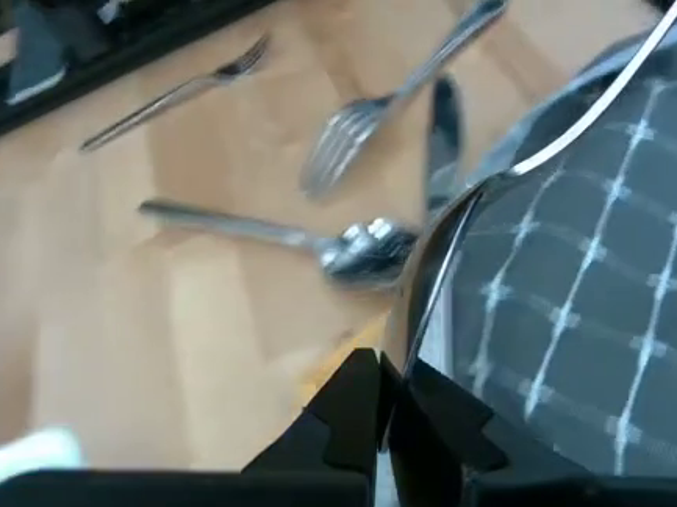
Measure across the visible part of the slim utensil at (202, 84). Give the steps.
Physical size: about 16.2 cm
Edge pixels: (88, 151), (266, 48)
Size in the image = sqrt((266 - 88)^2 + (151 - 48)^2) = 206 px
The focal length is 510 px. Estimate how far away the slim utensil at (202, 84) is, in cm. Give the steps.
Depth = focal length * physical size / size in the image = 510 * 16.2 / 206 = 40.1 cm
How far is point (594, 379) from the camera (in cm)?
18.6
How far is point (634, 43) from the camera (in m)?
0.26
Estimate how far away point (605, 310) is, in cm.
20.1
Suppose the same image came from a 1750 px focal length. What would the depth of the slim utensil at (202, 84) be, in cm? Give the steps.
Depth = focal length * physical size / size in the image = 1750 * 16.2 / 206 = 137.6 cm
